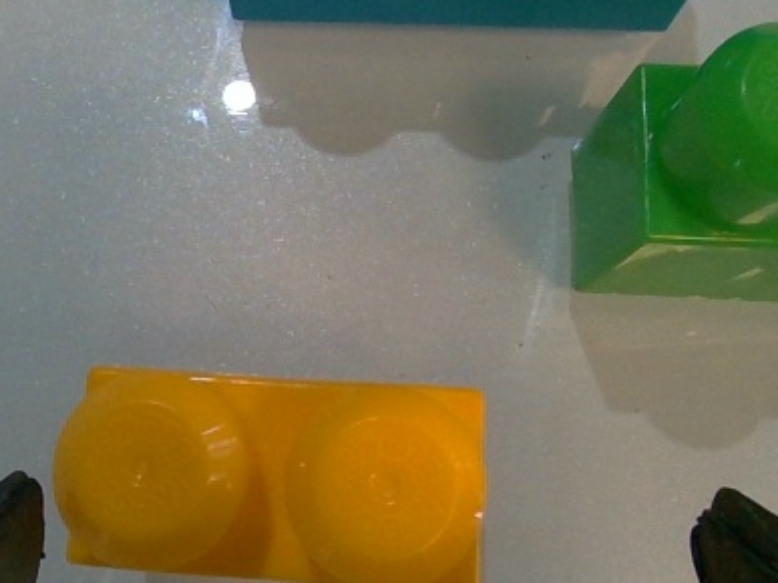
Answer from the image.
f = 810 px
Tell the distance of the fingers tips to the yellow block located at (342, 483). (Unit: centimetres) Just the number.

0.5

